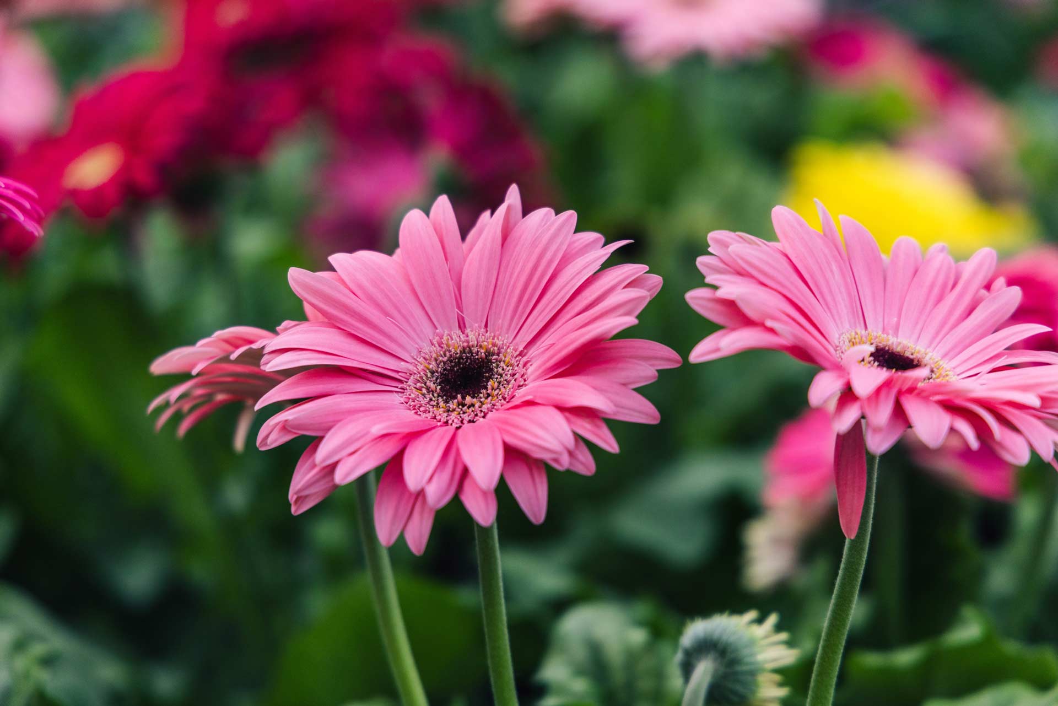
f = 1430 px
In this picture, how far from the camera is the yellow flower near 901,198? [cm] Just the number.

56.7

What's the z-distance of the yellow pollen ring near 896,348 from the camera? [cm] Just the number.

28.8

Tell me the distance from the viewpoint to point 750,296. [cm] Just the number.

25.9

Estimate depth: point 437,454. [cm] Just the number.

26.2

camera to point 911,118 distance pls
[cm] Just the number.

70.6

